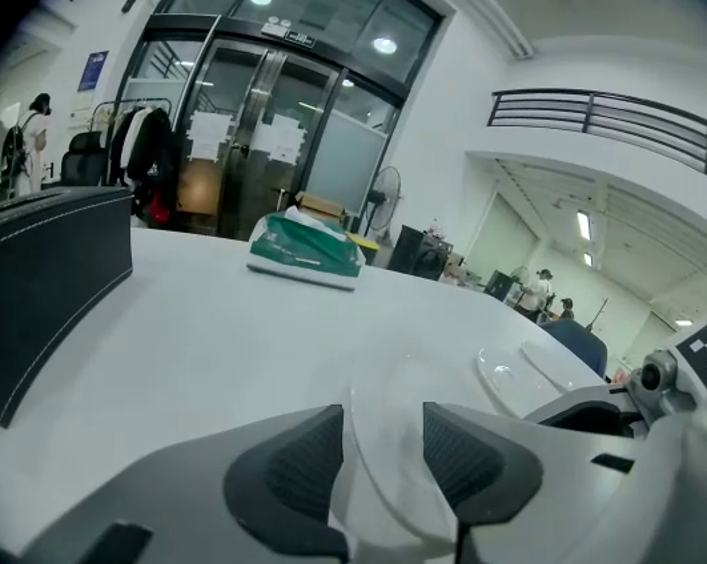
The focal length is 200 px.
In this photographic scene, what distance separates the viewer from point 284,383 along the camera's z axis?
13.0 cm

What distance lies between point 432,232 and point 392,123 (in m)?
1.697

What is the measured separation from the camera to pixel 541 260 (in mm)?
4567

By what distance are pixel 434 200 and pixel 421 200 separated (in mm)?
261

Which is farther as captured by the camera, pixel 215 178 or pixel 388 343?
pixel 215 178

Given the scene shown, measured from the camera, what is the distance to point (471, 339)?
28.3cm

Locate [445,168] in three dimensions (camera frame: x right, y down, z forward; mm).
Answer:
(1336, -1773, 2689)

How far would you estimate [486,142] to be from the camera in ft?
7.765

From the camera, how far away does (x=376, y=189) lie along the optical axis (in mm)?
2694

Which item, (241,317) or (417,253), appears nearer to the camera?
(241,317)

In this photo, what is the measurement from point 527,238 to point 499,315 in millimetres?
5802

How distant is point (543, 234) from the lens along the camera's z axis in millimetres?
4217

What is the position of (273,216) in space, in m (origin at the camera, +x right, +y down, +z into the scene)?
(-0.120, -0.100, 0.294)

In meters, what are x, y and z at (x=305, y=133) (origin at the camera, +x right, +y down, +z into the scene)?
(-0.622, -1.832, 2.226)

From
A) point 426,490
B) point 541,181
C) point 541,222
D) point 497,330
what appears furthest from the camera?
point 541,222

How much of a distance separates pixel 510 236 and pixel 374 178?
3.615m

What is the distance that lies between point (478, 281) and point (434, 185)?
6.357 feet

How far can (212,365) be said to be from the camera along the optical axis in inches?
4.85

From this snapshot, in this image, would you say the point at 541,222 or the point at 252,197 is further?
the point at 541,222

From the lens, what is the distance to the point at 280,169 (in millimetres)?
2329

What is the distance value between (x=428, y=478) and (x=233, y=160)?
2945 mm

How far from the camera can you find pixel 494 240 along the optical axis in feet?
12.446

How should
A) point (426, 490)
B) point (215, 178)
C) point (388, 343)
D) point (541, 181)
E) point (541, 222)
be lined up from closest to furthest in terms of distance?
1. point (426, 490)
2. point (388, 343)
3. point (215, 178)
4. point (541, 181)
5. point (541, 222)
